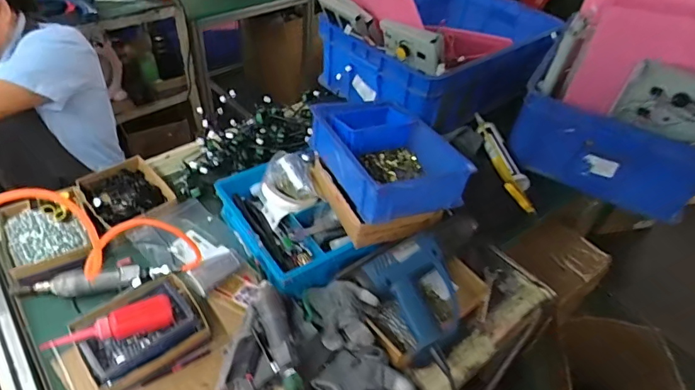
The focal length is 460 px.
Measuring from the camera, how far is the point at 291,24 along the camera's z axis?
2.362 metres

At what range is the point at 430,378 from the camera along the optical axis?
73.5cm

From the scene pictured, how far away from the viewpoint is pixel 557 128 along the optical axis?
3.314 ft

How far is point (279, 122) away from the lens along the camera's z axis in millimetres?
1115

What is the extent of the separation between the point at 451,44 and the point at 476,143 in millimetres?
244

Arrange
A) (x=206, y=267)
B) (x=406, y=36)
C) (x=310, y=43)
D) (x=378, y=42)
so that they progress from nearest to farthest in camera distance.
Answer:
(x=206, y=267), (x=406, y=36), (x=378, y=42), (x=310, y=43)

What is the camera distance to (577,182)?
1089 mm

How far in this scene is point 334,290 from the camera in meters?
0.773

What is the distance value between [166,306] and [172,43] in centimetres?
137.8

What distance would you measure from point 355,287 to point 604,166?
62.2 centimetres

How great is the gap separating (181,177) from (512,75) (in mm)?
792

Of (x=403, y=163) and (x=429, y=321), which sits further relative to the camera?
(x=403, y=163)

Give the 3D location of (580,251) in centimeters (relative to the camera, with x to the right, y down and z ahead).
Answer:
(68.4, 16.7, 134.7)

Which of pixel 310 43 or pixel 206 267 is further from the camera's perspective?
pixel 310 43

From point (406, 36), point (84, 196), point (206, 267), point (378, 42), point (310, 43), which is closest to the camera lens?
point (206, 267)

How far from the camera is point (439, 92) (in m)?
1.015

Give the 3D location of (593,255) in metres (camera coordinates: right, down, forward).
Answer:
(0.726, 0.179, 1.354)

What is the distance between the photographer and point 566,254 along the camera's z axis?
1.348 meters

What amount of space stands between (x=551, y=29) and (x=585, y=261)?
667 millimetres

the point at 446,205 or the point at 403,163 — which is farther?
the point at 403,163

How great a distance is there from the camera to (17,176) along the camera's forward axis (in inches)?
43.24

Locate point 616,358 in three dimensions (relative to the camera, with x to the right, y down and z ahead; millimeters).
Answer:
(679, 412, 1160)

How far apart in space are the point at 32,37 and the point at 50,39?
32 mm
